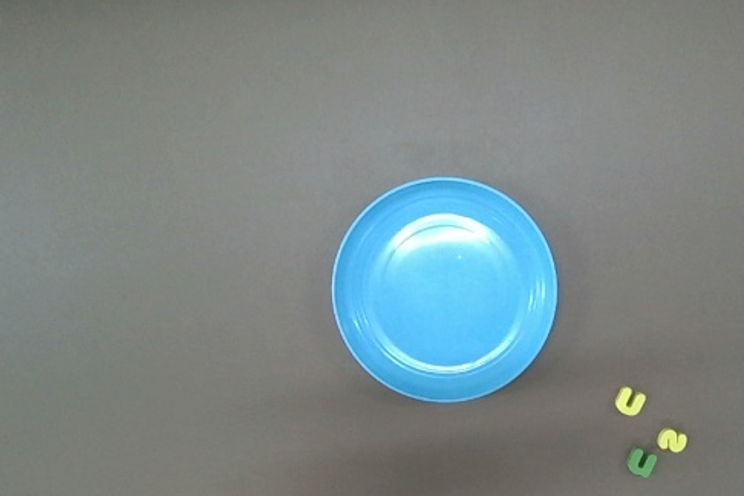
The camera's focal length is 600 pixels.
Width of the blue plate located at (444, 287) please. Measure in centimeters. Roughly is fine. Probably around 20 cm.
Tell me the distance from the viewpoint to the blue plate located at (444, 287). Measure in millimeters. I'd estimate 540 mm.
